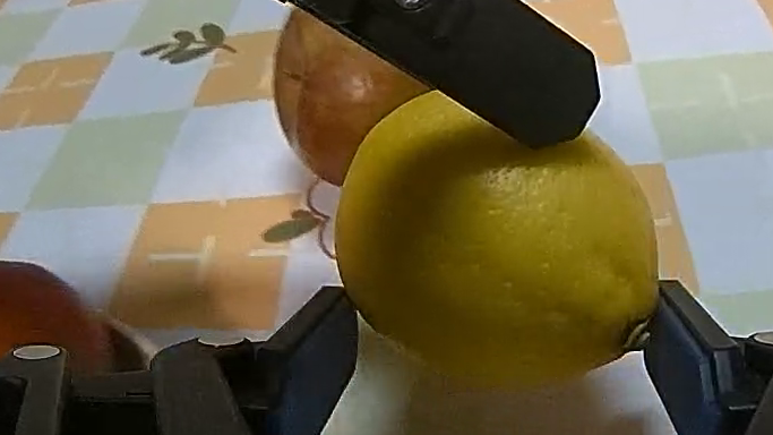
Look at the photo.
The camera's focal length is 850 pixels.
Any idea how wide the yellow fruit at <504, 262> is?
I'd estimate 5.3 cm.
Is the yellow fruit at <504, 262> nearer to the camera than the apple at <334, 88>, or the other way round?
The yellow fruit.
